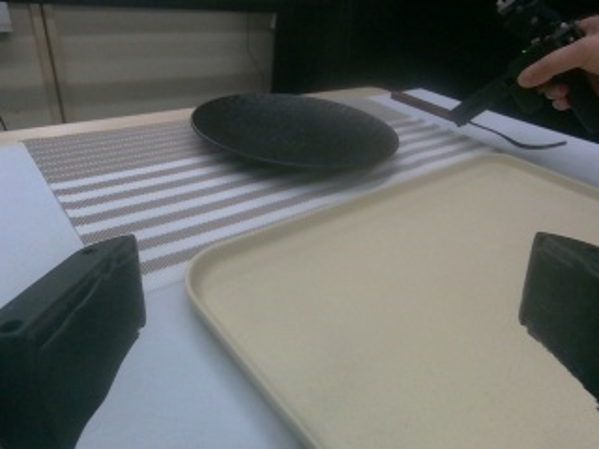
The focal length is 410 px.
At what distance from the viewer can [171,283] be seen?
0.231m

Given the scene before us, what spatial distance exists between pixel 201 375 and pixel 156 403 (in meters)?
0.022

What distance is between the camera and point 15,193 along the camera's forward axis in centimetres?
29.2

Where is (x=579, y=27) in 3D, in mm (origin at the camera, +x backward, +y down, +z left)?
(-393, -189, -268)

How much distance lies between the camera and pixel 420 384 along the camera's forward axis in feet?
0.620

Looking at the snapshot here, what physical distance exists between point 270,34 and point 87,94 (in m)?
0.803

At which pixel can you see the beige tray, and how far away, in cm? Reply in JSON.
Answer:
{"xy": [455, 309], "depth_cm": 23.6}

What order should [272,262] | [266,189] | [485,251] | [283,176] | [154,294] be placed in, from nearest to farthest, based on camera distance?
[154,294]
[272,262]
[485,251]
[266,189]
[283,176]

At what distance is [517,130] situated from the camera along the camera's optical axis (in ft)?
1.870

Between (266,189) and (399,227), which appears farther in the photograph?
(266,189)

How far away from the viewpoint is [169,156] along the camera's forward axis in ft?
1.225

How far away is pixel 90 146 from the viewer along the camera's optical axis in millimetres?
371

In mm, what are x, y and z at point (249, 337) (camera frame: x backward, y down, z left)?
(-200, 56, 25)

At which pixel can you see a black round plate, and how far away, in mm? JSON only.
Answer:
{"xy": [296, 130], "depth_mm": 443}

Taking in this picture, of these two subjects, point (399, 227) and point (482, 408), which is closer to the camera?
point (482, 408)

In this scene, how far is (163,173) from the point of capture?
0.344 meters

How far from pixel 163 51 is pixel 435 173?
4.633 feet

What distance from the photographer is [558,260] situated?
0.081 m

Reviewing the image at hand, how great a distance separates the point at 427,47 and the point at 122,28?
1.007 m
